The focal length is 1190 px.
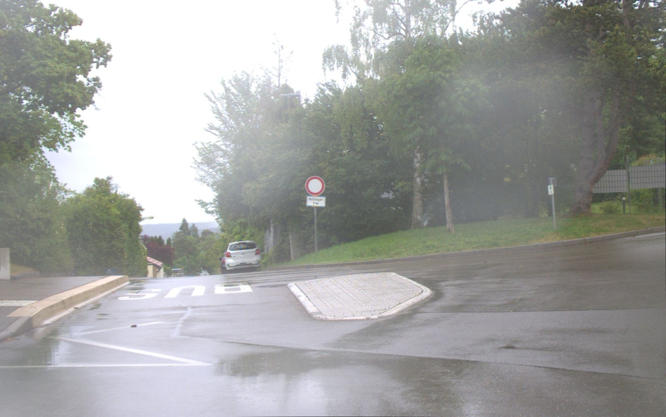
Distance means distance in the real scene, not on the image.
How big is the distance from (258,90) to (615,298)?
167 ft

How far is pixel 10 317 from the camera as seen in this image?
13.9m

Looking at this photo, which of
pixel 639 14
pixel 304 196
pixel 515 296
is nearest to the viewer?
pixel 515 296

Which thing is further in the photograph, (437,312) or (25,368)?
(437,312)

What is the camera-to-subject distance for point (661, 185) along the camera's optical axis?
4213 cm

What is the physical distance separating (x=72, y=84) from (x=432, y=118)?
1293 cm

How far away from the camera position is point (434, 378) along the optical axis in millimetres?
9393

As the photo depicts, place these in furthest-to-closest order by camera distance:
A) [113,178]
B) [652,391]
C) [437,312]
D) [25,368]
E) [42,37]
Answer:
[113,178] > [42,37] > [437,312] > [25,368] > [652,391]

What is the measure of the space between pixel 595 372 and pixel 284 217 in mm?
36296

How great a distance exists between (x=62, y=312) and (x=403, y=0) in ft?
78.3

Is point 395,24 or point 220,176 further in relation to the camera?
point 220,176

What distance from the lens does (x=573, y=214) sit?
3599 centimetres

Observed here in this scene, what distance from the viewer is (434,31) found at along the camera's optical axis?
37913mm

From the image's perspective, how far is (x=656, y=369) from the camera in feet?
31.1

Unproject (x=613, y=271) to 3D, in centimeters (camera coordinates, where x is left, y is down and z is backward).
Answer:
(-459, 108, -1929)

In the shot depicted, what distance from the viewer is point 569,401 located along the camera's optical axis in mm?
8391

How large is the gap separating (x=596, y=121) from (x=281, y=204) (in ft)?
37.2

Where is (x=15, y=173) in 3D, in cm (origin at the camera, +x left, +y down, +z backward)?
(737, -70, -2775)

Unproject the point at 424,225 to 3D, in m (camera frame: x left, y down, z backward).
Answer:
(-2.93, 0.65, -37.10)

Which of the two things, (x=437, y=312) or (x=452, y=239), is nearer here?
(x=437, y=312)

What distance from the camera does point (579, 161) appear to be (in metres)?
41.3

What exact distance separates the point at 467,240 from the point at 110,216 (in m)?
22.9

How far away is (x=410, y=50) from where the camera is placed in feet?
119
